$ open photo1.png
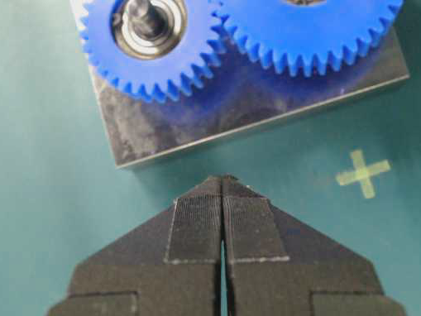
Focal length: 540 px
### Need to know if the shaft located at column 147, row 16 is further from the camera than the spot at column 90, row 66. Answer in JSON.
{"answer": false}

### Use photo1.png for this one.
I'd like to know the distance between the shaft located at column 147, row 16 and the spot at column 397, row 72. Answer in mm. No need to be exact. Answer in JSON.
{"answer_mm": 116}

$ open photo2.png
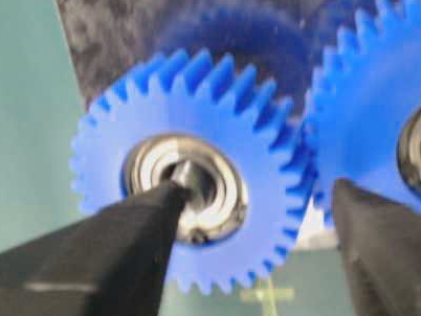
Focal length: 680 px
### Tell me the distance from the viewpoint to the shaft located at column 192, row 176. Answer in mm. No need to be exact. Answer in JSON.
{"answer_mm": 171}

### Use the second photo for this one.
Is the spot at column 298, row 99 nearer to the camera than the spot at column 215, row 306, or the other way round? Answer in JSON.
{"answer": "spot at column 298, row 99"}

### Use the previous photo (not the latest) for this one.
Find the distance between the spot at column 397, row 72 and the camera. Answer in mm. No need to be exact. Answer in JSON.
{"answer_mm": 247}

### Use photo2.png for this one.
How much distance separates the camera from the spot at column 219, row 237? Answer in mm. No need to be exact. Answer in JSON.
{"answer_mm": 179}

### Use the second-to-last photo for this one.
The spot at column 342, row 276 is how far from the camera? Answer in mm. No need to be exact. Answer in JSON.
{"answer_mm": 85}

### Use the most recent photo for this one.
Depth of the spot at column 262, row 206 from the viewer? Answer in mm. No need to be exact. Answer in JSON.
{"answer_mm": 171}

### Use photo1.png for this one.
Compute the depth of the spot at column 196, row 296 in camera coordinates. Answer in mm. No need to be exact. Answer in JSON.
{"answer_mm": 87}

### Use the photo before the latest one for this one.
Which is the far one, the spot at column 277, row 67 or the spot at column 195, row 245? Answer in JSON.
{"answer": "spot at column 277, row 67"}

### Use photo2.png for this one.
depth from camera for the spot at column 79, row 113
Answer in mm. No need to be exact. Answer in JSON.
{"answer_mm": 244}

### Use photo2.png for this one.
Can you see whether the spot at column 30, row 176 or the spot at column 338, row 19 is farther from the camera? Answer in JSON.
{"answer": "spot at column 30, row 176"}

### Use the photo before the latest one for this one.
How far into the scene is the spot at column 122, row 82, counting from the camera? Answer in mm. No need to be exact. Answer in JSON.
{"answer_mm": 228}

